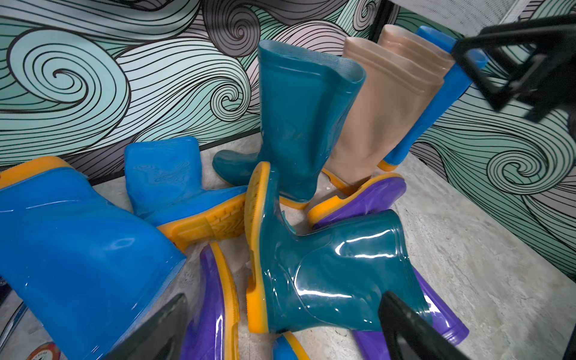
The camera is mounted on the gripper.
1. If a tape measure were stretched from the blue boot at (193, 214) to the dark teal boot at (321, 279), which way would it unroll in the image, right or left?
right
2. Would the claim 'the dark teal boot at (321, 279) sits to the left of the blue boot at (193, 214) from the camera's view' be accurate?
no
